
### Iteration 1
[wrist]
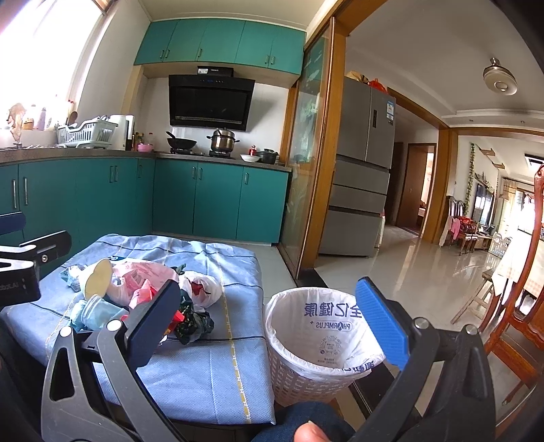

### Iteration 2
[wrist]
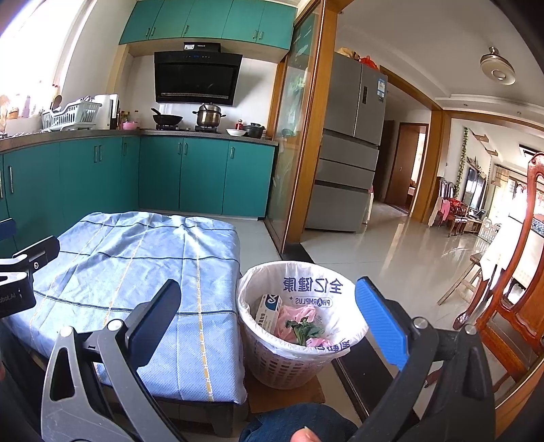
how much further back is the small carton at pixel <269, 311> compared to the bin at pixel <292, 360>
It's 0.14 m farther away.
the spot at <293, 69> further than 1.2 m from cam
yep
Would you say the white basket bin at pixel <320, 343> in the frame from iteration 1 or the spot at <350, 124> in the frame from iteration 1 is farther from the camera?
My answer is the spot at <350, 124> in the frame from iteration 1.
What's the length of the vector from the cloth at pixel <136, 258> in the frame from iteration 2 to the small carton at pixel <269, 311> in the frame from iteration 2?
About 0.32 m.
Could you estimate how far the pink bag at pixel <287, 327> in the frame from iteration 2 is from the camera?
That's 0.41 m.
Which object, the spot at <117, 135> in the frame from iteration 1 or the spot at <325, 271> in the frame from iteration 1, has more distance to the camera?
The spot at <325, 271> in the frame from iteration 1 is the farther one.
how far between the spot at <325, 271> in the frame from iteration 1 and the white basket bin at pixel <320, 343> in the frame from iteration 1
I get 1.28 m.
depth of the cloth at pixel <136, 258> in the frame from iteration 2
Maybe 0.39 m.
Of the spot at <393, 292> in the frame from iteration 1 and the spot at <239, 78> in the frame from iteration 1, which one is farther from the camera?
I think the spot at <239, 78> in the frame from iteration 1.
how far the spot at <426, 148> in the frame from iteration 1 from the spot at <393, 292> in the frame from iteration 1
It's about 3.89 m.
